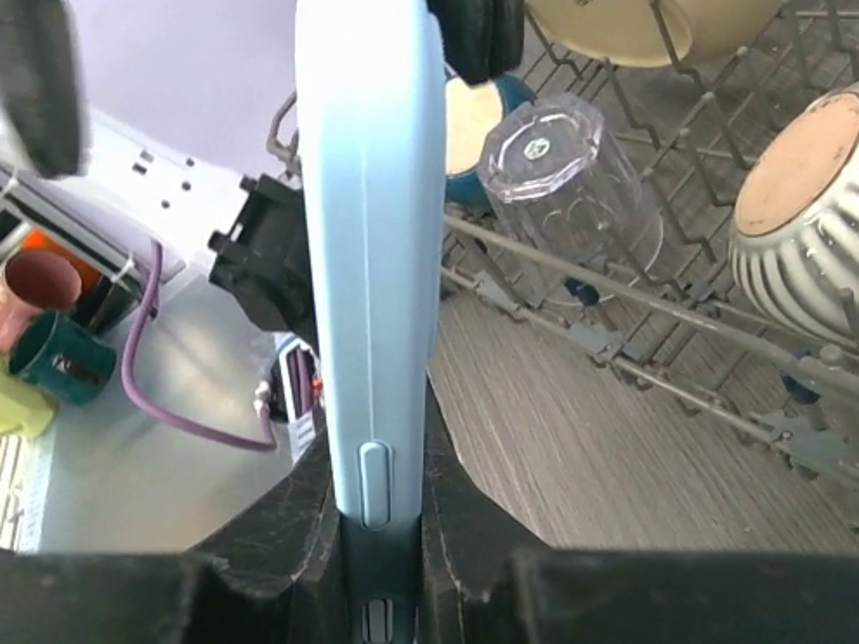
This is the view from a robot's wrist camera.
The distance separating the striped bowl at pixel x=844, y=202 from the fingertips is 0.184 meters.
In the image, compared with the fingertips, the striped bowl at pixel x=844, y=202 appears higher.
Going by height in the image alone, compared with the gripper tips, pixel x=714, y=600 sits lower.
